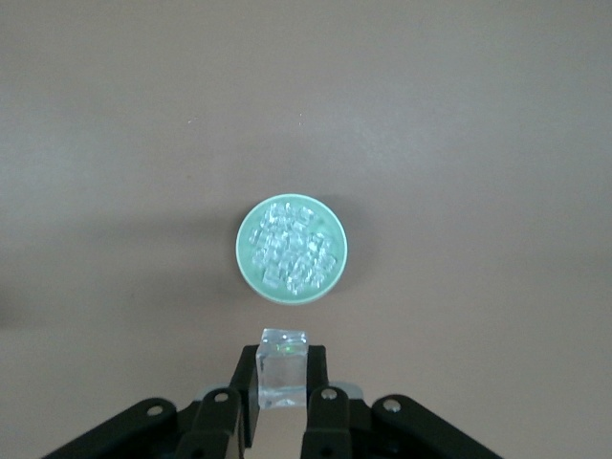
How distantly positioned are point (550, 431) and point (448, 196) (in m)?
0.380

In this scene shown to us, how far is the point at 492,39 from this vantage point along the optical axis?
17.93 inches

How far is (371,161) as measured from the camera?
481 mm

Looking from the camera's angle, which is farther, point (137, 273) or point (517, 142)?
point (137, 273)

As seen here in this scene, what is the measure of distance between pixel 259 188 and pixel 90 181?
0.746 feet

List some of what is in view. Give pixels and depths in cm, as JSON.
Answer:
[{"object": "bowl", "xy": [248, 276], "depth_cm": 46.2}]

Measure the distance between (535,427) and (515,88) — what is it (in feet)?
1.565

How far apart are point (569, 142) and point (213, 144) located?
460mm

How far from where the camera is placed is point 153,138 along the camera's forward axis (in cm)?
48.1

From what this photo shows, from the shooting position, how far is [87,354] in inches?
20.79

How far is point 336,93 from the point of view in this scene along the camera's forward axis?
469 mm

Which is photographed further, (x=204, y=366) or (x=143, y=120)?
(x=204, y=366)

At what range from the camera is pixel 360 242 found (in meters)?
0.496

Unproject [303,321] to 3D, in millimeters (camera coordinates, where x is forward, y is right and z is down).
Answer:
(514, -6, 126)

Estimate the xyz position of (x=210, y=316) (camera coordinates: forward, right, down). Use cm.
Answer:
(51.6, -13.6, 12.0)

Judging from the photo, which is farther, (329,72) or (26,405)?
(26,405)

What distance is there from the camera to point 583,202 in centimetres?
48.3

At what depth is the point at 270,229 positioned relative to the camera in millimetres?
472
